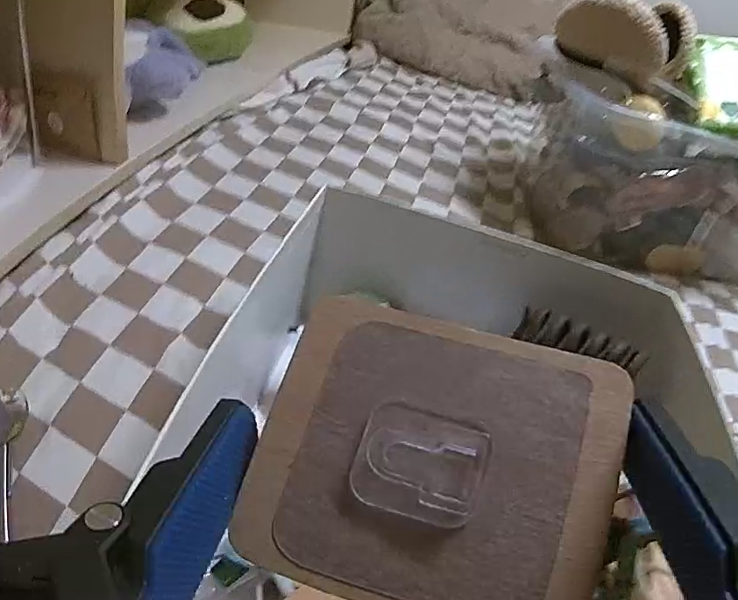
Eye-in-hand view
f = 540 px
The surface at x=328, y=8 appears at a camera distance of 97.5 cm.
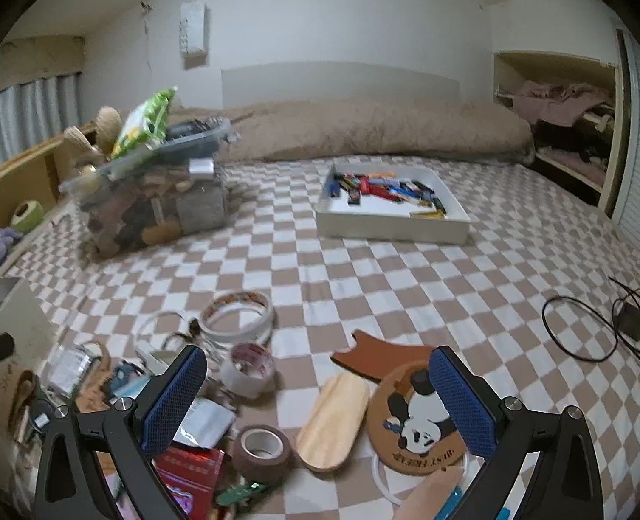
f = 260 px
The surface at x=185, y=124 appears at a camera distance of 43.2 cm.
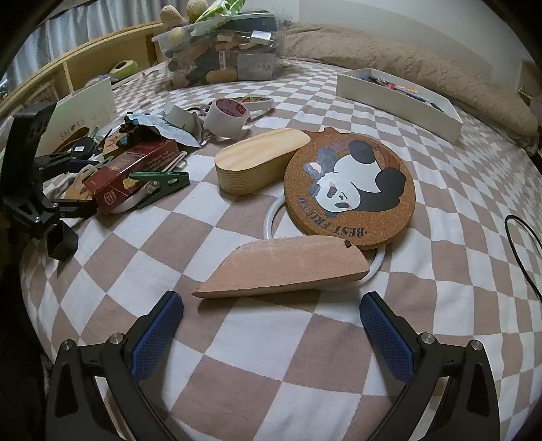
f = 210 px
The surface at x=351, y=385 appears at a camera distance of 7.3 cm.
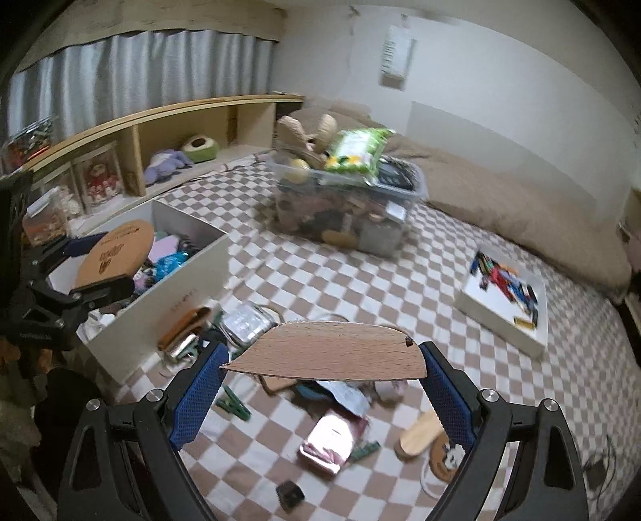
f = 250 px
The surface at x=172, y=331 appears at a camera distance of 33.0 cm.
